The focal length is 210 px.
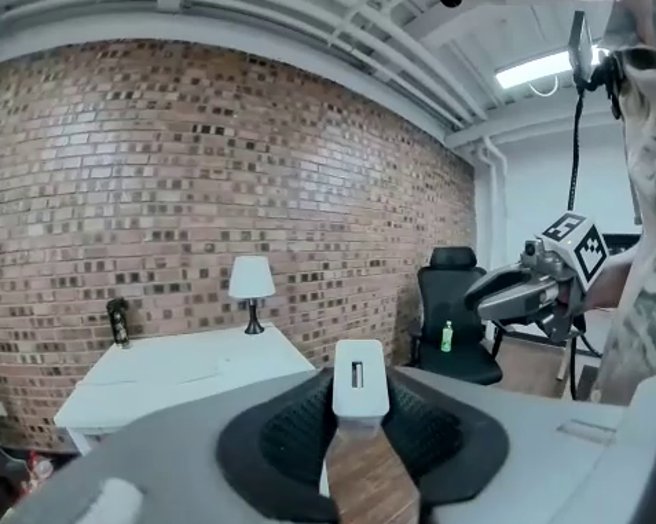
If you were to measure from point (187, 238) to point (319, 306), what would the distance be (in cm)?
77.3

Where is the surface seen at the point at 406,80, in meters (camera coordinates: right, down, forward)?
(0.563, -1.414, 1.233)

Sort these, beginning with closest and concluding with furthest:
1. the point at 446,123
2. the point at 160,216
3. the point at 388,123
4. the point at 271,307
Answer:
1. the point at 160,216
2. the point at 271,307
3. the point at 388,123
4. the point at 446,123

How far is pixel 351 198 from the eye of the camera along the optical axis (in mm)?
1275

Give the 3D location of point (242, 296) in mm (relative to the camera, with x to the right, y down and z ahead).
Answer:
(-357, 141, 837)

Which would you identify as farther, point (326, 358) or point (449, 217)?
point (449, 217)

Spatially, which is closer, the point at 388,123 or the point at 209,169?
the point at 209,169

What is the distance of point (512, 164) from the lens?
1712 millimetres

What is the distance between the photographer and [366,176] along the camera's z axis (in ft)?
4.340

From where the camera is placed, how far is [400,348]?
157.3cm

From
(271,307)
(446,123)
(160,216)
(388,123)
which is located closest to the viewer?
(160,216)

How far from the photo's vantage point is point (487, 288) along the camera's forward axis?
231 millimetres

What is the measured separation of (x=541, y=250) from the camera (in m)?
0.178

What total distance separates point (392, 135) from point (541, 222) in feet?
6.071

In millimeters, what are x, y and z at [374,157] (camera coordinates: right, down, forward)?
(316, -740, 1348)

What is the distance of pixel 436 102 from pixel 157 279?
2378mm

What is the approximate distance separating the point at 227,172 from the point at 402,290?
1.398m

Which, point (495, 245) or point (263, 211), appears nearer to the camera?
point (263, 211)

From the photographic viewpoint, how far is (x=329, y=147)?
1182 mm

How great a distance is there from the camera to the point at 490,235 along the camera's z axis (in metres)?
2.024

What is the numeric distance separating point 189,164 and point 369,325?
1.412 m

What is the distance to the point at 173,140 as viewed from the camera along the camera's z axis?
2.604 feet

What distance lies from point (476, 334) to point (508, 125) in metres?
1.926
